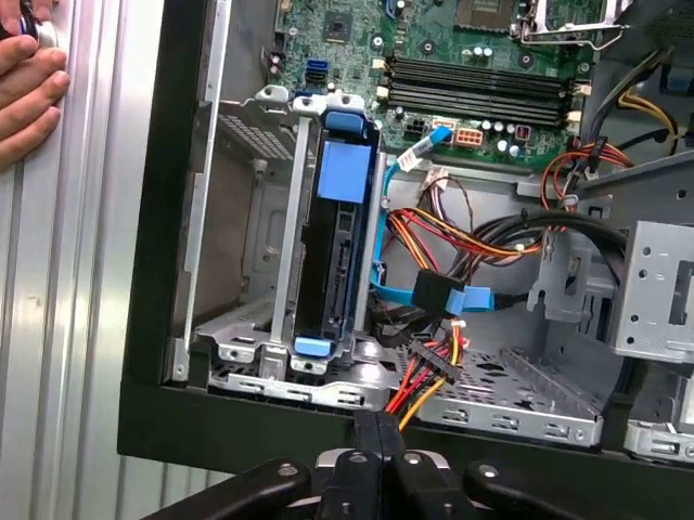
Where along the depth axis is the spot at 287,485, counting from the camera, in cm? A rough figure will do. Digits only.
10

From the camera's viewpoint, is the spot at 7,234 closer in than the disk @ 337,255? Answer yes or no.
No

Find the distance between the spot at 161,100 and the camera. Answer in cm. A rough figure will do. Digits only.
18

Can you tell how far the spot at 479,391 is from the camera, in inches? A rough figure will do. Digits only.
9

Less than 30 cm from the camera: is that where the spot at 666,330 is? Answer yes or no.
Yes

